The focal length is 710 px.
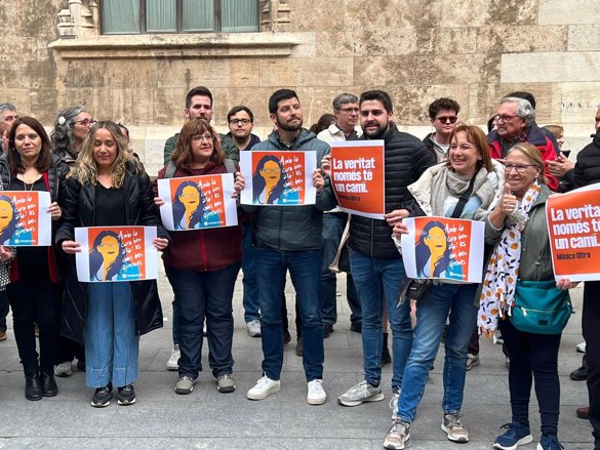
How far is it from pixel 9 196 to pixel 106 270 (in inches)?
31.9

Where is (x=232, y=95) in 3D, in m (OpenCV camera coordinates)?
(-0.92, -1.76, 9.71)

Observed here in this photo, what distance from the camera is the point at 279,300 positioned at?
5.05 metres

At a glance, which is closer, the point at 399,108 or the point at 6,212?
the point at 6,212

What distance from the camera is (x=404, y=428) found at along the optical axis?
4.21m

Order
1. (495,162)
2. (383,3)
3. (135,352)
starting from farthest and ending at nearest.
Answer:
(383,3) > (135,352) > (495,162)

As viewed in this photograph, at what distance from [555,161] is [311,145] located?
65.0 inches

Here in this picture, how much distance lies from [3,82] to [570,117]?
7.70m

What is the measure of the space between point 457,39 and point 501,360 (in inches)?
190

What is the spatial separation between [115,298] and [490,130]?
3.55 m

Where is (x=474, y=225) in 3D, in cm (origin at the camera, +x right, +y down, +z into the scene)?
(99, 0, 406)

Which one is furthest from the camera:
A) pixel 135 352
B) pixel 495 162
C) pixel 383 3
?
pixel 383 3

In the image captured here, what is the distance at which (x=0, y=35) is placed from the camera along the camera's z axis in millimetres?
9893

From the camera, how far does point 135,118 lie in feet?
32.2

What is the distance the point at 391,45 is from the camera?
9.33 meters

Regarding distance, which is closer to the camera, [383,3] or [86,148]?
[86,148]

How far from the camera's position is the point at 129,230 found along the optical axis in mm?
4796

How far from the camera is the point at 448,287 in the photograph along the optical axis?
13.8ft

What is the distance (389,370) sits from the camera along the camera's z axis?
568 cm

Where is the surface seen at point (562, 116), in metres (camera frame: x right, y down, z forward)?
(3.39, -1.40, 9.21)

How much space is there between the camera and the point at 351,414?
4745 mm

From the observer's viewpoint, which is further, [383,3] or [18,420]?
[383,3]

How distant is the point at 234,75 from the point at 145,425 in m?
6.12
